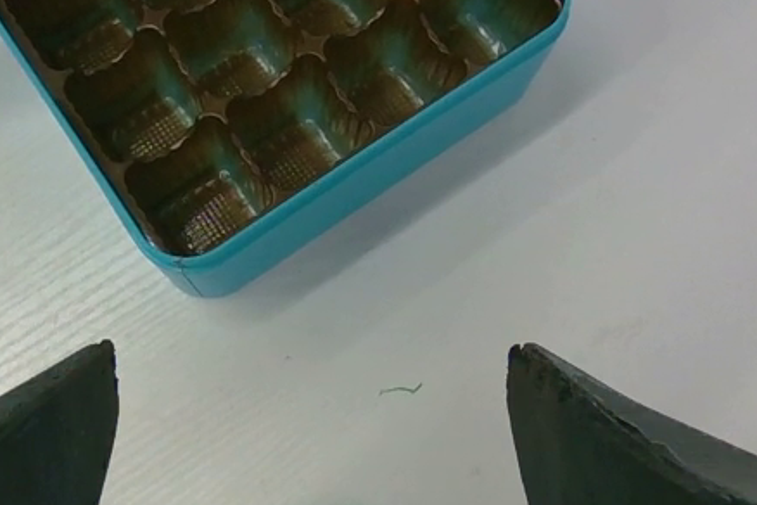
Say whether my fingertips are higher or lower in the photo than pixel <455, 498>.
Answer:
higher
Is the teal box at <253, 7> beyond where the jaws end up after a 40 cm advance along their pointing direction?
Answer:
no
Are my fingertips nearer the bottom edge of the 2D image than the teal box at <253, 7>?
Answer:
yes
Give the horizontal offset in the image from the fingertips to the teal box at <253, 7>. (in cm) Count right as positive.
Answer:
-2.5
